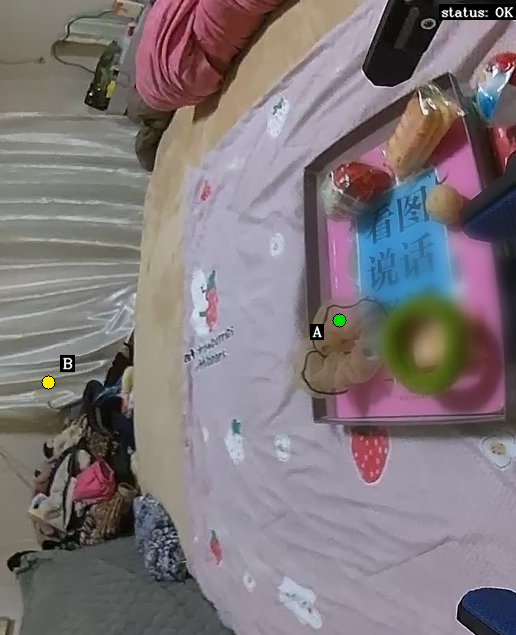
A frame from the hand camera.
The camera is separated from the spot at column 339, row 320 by 394 millimetres.
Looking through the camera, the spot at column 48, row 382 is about 2258 millimetres away.
